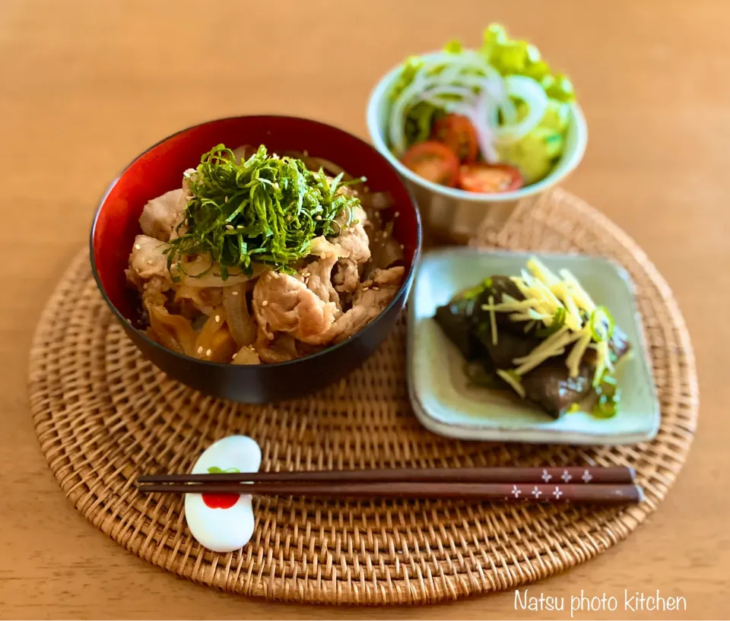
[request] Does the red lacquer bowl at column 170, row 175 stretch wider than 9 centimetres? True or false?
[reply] true
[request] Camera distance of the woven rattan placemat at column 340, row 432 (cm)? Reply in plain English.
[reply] The woven rattan placemat at column 340, row 432 has a depth from the camera of 42.2 centimetres.
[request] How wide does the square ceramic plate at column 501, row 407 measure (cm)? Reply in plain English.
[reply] Side to side, the width of the square ceramic plate at column 501, row 407 is about 12.2 centimetres.
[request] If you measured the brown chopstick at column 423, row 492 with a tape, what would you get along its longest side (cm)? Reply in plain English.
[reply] In real life, the brown chopstick at column 423, row 492 is about 22.1 centimetres long.
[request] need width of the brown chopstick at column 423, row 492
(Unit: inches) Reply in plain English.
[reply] The real-world width of the brown chopstick at column 423, row 492 is close to 0.3 inches.
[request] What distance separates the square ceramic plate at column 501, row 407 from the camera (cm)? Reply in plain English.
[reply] The square ceramic plate at column 501, row 407 appears at a camera distance of 43.2 centimetres.
